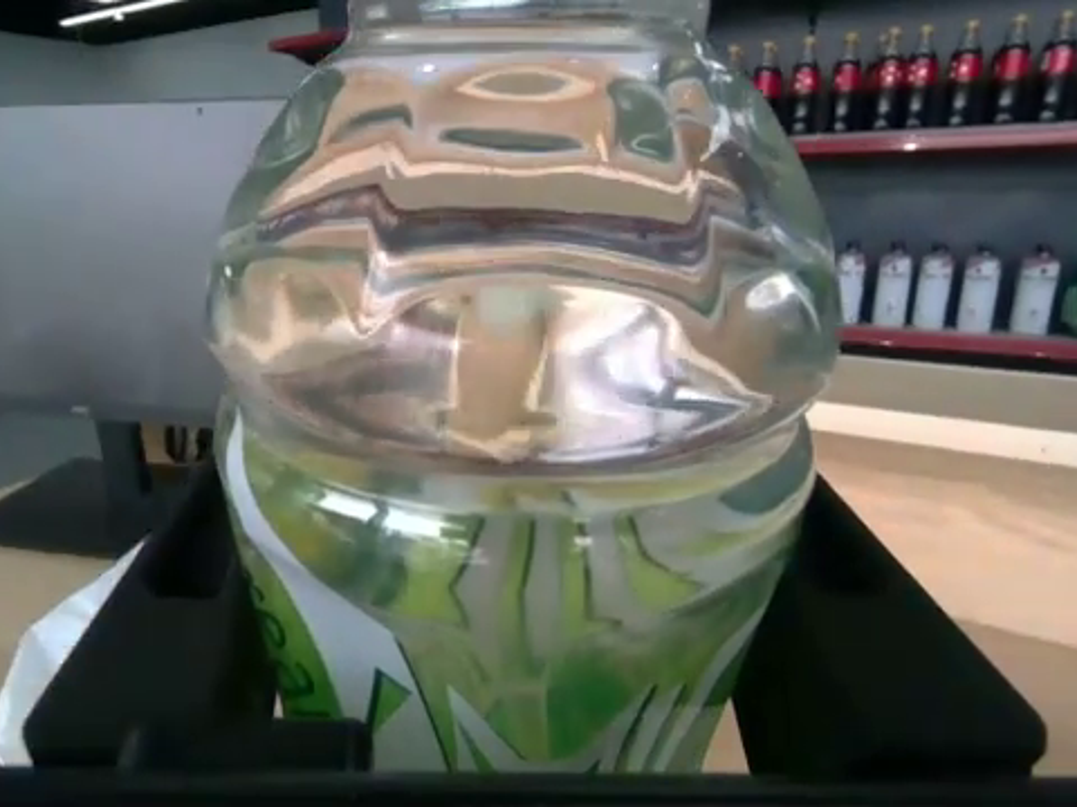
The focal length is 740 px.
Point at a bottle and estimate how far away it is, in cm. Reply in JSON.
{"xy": [1039, 270], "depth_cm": 162.4}
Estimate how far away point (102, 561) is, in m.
0.64
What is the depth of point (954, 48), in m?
1.64
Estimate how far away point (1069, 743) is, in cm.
40.8
